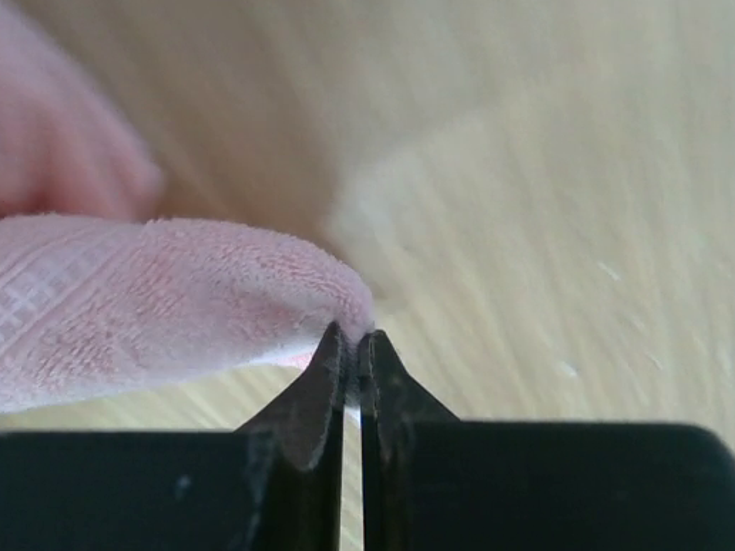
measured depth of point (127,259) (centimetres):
15
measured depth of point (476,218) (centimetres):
22
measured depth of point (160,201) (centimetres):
20
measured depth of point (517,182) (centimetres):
22
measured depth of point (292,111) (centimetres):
19
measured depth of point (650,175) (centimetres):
22
